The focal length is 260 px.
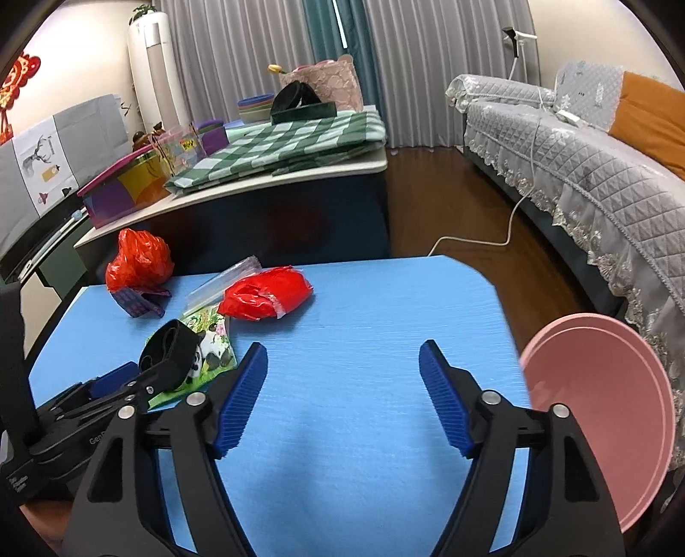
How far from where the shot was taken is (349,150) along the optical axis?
0.215m

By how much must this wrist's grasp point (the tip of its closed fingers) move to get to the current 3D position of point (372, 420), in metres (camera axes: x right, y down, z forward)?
(0.018, 0.051, 0.020)

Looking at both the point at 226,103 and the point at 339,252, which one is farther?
the point at 226,103

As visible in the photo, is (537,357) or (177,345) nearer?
(177,345)

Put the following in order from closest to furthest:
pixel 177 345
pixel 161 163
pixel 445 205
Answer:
1. pixel 177 345
2. pixel 161 163
3. pixel 445 205

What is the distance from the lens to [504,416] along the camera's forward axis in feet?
0.200

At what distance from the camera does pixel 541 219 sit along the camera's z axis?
0.659 m

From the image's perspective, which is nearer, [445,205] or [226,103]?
[445,205]

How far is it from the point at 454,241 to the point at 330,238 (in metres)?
0.662

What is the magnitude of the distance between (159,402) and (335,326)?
172mm

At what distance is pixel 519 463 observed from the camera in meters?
0.102

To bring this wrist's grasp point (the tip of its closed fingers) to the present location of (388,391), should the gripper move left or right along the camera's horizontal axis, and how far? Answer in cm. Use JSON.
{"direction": "right", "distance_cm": 3.0}

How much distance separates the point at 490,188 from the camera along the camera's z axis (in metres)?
1.078

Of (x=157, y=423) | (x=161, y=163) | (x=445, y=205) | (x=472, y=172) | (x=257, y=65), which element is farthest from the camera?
(x=257, y=65)

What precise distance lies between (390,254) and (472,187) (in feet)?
3.618

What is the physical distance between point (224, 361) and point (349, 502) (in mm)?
134

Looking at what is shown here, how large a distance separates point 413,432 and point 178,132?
42.6cm

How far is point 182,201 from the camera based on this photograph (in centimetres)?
25.0

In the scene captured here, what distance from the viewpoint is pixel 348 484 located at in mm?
119

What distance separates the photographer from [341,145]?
21.3 cm

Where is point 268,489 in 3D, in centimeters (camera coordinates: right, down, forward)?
(-4.5, 12.8, 11.9)

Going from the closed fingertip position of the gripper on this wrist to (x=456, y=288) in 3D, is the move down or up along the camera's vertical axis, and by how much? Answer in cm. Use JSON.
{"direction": "up", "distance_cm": 3.0}

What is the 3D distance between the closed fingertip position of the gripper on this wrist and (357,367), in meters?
0.058

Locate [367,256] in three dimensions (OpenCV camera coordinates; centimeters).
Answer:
(2.5, -2.6, 26.9)

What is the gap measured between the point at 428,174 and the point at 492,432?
1.467 metres

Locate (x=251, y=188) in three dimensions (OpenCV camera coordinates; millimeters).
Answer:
(-86, -88, 229)

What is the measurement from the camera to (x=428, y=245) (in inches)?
31.47
